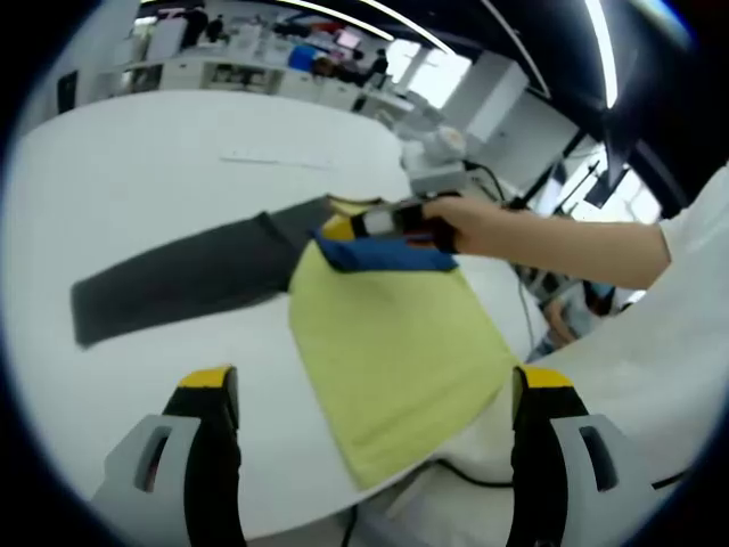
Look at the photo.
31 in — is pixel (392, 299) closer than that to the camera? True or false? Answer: true
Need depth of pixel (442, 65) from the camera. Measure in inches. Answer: roughly 156.3 in
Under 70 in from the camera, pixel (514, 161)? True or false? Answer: false
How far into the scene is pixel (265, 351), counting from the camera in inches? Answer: roughly 8.8 in
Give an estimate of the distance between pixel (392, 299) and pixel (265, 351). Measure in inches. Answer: roughly 7.7 in
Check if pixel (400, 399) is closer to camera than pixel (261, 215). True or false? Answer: true
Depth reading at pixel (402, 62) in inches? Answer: roughly 172.8 in
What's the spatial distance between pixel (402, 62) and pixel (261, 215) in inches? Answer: roughly 257.5 in
